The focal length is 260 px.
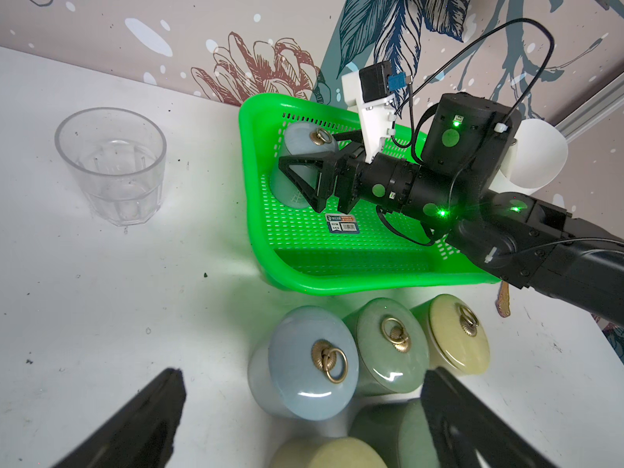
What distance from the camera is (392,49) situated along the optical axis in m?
0.47

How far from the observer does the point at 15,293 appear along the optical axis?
0.721 ft

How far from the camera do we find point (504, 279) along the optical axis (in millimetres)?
235

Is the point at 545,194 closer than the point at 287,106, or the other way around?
the point at 287,106

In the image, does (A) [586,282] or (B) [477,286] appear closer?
(A) [586,282]

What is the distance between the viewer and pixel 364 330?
0.781 ft

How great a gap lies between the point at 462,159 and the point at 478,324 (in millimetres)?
166

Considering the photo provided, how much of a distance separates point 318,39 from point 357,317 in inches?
16.40

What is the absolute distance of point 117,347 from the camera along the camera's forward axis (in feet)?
0.76

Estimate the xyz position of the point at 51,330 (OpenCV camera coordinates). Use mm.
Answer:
(-222, 77, 218)

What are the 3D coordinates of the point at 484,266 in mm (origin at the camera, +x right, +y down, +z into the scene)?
(151, 26, 235)

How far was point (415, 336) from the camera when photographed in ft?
0.82

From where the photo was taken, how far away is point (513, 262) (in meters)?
0.23

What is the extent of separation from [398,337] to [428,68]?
1.654 ft

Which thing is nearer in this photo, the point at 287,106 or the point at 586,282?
the point at 586,282

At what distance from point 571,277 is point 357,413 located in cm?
22.6

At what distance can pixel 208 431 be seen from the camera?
0.750 feet

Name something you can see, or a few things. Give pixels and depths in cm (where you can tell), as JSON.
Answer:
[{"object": "bright green basket", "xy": [340, 285], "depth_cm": 24.4}, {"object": "pale blue-grey tea canister", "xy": [300, 142], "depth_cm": 31.2}, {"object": "clear glass", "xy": [114, 166]}]
